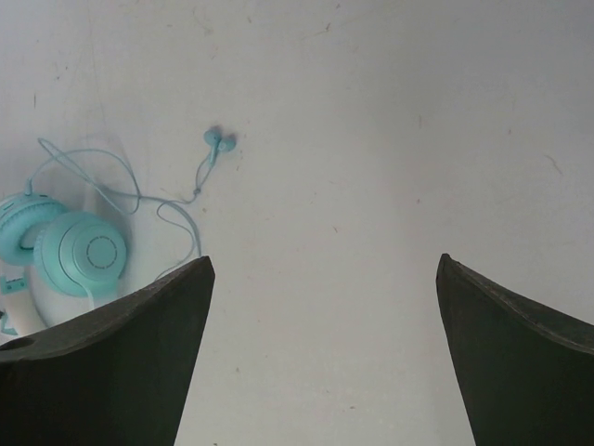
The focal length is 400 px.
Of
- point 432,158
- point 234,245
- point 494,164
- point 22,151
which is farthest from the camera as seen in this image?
point 22,151

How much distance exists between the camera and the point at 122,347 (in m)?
0.086

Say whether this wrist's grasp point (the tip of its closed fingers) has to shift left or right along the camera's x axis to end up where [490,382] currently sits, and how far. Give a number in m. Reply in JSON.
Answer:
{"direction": "right", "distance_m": 0.039}

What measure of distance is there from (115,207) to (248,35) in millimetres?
243

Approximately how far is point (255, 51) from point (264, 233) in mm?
180

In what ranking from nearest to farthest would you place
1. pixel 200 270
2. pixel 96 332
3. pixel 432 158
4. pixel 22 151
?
pixel 96 332 < pixel 200 270 < pixel 432 158 < pixel 22 151

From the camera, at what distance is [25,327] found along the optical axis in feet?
1.662

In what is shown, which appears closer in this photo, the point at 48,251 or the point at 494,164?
the point at 494,164

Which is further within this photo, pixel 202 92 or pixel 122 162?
pixel 122 162

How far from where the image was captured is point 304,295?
36.3 centimetres

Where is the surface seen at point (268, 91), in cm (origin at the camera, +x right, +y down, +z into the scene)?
(-2.7, -12.7, 39.0)

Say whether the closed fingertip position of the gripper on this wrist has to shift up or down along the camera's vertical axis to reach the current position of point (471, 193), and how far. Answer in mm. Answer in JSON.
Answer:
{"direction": "up", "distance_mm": 40}

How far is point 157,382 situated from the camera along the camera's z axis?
10.3cm

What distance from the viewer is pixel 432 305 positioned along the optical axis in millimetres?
313

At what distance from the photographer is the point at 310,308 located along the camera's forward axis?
0.360 m

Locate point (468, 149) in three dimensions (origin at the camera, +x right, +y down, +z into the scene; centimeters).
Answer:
(13.6, -5.8, 30.7)

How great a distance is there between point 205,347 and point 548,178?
0.344 m

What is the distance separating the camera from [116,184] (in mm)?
476

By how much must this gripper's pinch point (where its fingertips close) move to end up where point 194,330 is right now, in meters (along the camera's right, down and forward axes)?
(-0.042, 0.017, -0.019)

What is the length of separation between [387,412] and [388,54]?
0.992 feet

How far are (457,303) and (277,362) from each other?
0.278 metres

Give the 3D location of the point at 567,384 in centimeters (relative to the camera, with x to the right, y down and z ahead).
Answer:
(4.7, 2.8, 6.6)

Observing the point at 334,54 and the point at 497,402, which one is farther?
the point at 334,54

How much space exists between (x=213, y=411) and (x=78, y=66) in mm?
440

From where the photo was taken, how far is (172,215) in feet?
1.431

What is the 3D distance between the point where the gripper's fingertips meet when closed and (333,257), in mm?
205

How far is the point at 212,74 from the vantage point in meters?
0.421
